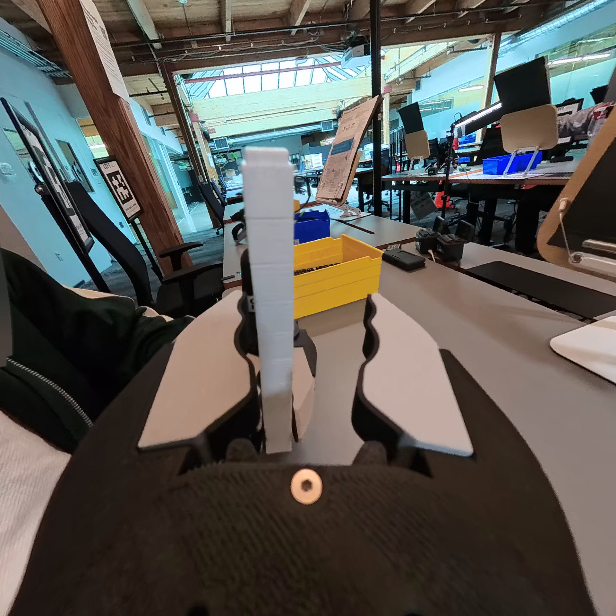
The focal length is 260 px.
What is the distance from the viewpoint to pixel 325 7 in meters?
4.619

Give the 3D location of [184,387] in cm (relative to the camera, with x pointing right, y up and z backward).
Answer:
(-3.6, -2.3, -7.5)

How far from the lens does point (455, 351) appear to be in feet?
1.320

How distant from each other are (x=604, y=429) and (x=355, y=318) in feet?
1.150

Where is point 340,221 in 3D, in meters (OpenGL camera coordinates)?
(0.167, 0.438, -1.314)

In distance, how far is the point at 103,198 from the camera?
194.98 inches

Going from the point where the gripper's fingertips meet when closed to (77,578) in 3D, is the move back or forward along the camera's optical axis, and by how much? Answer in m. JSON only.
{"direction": "back", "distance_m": 0.105}

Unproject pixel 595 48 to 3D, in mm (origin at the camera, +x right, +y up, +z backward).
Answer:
(5341, 4806, -4794)

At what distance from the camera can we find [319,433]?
0.317 meters

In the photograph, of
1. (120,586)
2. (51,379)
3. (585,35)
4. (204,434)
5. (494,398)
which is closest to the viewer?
(120,586)

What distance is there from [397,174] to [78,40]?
9.105 ft

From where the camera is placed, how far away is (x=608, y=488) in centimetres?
22.7

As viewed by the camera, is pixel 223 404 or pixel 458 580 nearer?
pixel 458 580

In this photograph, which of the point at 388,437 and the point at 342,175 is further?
the point at 342,175

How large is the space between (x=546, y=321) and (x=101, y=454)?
0.575 m

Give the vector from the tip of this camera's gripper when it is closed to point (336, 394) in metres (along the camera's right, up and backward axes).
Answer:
(0.041, -0.130, -0.221)

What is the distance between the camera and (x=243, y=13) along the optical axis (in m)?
4.361

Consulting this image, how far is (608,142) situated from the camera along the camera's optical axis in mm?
299

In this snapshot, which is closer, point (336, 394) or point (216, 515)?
point (216, 515)

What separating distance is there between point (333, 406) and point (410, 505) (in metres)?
0.317

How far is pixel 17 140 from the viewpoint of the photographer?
129.02 inches

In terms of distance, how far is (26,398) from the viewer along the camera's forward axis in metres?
0.236

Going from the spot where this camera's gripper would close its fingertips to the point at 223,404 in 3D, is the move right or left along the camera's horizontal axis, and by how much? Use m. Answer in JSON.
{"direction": "left", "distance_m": 0.023}

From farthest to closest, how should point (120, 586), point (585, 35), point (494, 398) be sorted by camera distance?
point (585, 35), point (494, 398), point (120, 586)

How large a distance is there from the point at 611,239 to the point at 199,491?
0.436 meters

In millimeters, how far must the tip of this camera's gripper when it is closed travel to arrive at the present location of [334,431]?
236

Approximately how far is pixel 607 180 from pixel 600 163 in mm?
25
